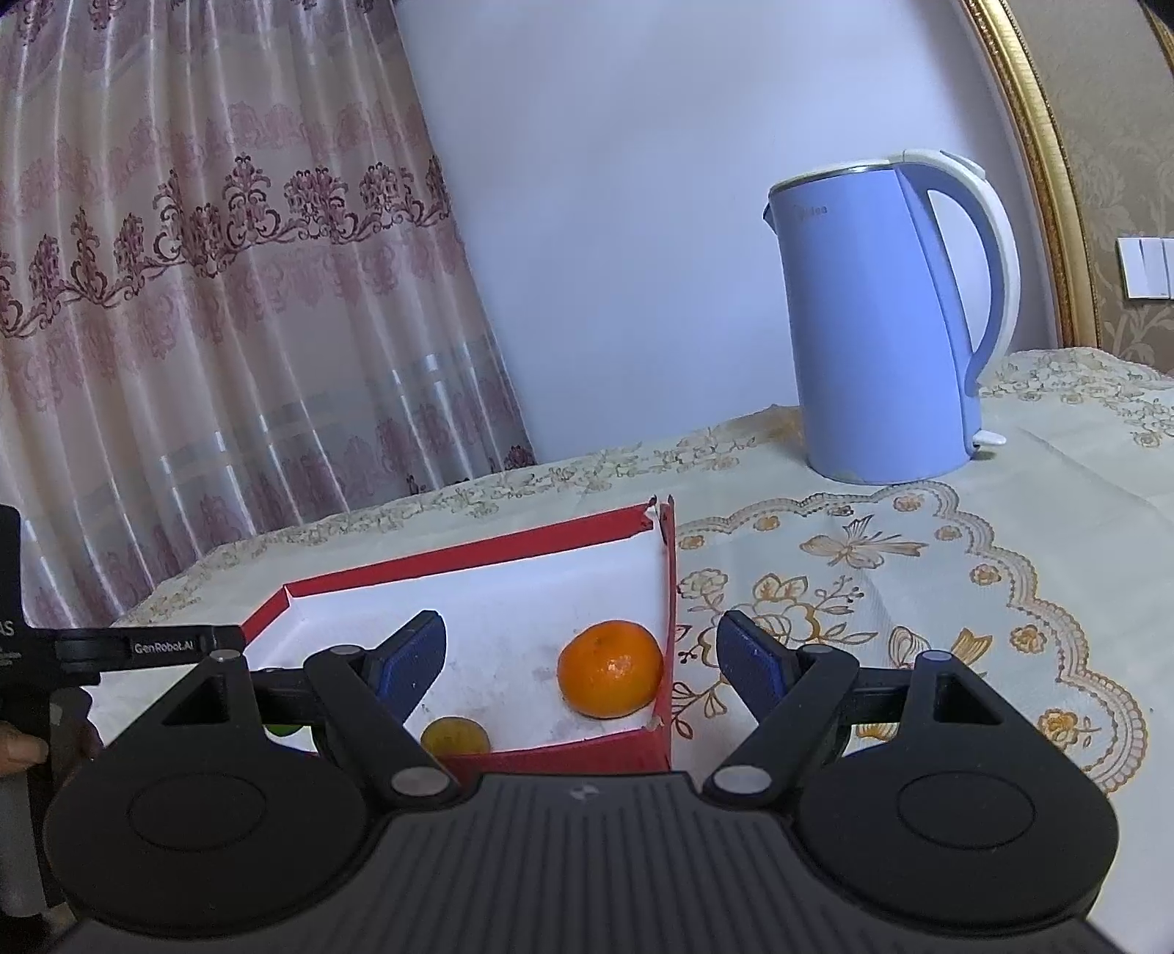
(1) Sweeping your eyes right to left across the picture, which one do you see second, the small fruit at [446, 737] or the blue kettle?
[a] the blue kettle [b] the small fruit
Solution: [b]
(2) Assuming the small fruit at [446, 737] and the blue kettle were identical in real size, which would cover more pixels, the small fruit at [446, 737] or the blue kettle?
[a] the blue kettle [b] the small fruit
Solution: [b]
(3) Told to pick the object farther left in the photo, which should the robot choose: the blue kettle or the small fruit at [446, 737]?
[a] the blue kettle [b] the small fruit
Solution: [b]
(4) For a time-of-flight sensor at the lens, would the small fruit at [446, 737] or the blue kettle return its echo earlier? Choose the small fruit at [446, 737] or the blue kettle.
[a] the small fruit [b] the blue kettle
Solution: [a]
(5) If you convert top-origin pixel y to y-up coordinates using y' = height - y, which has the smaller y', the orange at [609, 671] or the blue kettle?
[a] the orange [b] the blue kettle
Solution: [a]
